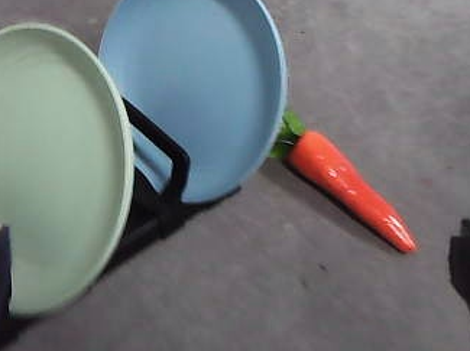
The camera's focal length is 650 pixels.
- Work out how far the gripper fingertips are from the green plate at pixel (36, 162). Roughly is fine. Use a full sentence.
- Distance from the claw tips to the green plate at pixel (36, 162) is estimated at 38 centimeters.
